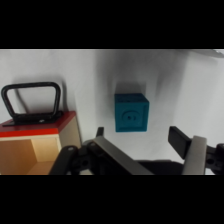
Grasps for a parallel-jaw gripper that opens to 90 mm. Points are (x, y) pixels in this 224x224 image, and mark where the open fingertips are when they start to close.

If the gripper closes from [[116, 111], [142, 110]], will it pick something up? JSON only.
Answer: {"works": false, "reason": "too_narrow"}

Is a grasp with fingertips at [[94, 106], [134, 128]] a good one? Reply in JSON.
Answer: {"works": false, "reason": "slips"}

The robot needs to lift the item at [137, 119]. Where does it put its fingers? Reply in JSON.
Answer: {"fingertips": [[109, 112], [150, 110]]}

